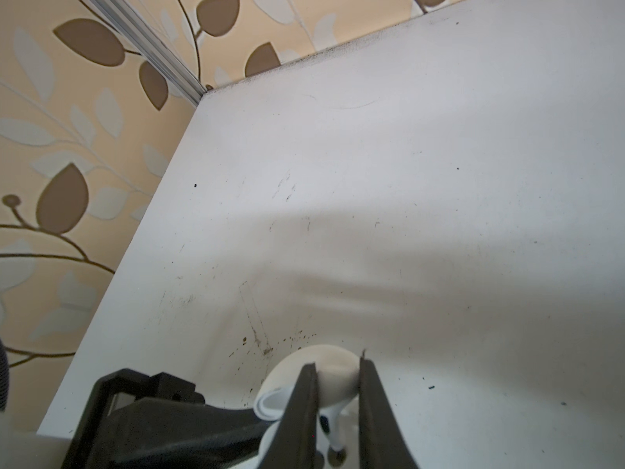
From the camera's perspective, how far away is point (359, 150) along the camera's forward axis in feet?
1.027

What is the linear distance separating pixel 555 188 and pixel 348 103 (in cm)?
25.7

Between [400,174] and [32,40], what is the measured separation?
0.586 m

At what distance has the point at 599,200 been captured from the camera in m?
0.176

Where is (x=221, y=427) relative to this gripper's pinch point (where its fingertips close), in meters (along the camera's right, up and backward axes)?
(-0.045, -0.027, -0.019)

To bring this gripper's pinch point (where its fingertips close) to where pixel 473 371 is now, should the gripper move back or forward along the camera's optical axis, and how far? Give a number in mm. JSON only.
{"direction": "forward", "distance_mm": 83}

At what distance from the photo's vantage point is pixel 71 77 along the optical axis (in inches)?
18.64

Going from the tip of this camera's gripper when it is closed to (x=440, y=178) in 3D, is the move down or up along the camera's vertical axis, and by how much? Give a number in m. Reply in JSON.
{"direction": "up", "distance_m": 0.100}

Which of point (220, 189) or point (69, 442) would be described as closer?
point (69, 442)

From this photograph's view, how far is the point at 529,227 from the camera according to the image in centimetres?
19.3

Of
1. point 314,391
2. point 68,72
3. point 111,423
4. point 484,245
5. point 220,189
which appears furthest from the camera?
point 68,72

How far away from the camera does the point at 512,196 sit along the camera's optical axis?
0.208 m

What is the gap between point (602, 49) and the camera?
0.216 meters

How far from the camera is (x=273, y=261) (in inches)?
12.16

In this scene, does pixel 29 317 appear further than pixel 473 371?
Yes

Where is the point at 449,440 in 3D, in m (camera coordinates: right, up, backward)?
(0.092, -0.129, -0.171)

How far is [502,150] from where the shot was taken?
0.227 metres

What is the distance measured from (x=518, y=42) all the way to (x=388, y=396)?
36.2 cm

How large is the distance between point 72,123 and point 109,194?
11.7 centimetres

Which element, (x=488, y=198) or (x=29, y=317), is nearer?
(x=488, y=198)

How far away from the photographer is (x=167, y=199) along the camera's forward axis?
1.599ft

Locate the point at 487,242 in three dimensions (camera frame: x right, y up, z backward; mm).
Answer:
(145, -6, -204)

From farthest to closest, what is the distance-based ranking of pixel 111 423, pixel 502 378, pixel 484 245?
pixel 484 245 → pixel 502 378 → pixel 111 423

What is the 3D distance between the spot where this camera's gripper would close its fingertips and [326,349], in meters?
0.018

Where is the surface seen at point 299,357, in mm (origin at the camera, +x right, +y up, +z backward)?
(-4, -45, -104)

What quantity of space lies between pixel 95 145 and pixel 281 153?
0.363 metres

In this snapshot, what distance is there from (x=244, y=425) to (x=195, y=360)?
22.6 centimetres
